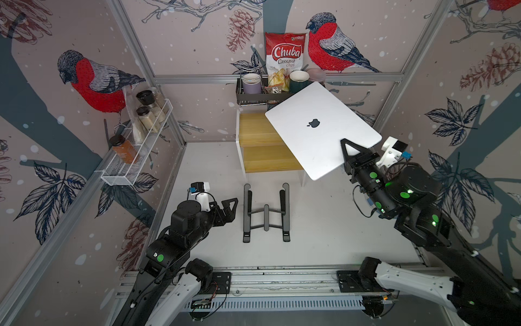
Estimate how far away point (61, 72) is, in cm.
55.0
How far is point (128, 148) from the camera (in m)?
0.687
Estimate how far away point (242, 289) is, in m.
0.735
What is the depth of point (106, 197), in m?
0.695
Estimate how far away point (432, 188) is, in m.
0.352
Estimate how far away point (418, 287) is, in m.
0.535
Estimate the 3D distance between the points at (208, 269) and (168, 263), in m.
0.266
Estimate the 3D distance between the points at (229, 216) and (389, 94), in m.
1.013
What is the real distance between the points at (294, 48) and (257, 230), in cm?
78.3
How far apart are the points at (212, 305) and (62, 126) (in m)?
0.739
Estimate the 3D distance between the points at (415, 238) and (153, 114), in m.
0.934
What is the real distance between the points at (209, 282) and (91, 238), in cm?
40.2
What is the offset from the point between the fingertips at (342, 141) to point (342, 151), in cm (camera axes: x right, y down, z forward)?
-0.7, 2.8, -1.9
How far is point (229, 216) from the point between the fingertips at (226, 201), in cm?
10.1
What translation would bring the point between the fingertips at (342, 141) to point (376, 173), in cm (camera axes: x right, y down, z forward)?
4.6, 8.0, -8.5
